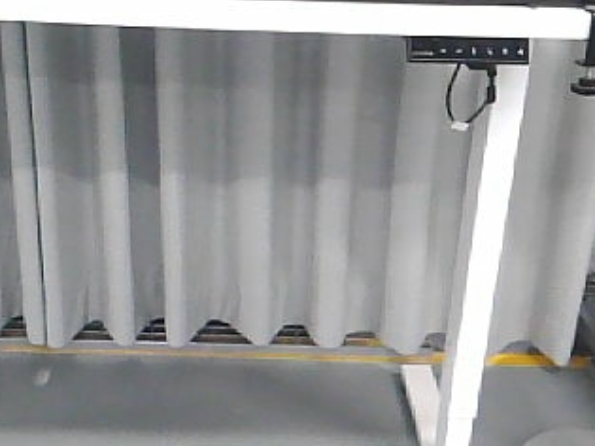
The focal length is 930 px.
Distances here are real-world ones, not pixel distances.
(1) Estimate the distance that separates pixel (267, 373) and pixel (442, 233). Tell me briefly.
Solution: Looks like 1.5 feet.
(2) Estimate the distance that separates pixel (153, 392) and pixel (42, 220). Tell me briefly.
Solution: Looks like 1.3 feet.
(3) Estimate the distance that separates pixel (174, 437) and pixel (467, 431). Tell me briefly.
Solution: Looks like 1.7 feet.
(4) Quick one: depth of pixel (153, 392)? Tell me briefly.
Solution: 6.0 feet or so.
(5) How far is pixel (467, 431) from where the picture was taken? Tell me briefly.
Solution: About 5.0 feet from the camera.
(6) Compute the depth of pixel (442, 233) in camera coordinates. Tell me briefly.
Solution: Depth: 6.2 feet.
(7) What's the z-distance of pixel (395, 63) from the camera? Tell me briefly.
Solution: I'd estimate 5.7 feet.
(8) Looking at this photo, what's the depth of pixel (174, 437)? Tell me briefly.
Solution: Pixel (174, 437) sits about 5.5 feet away.
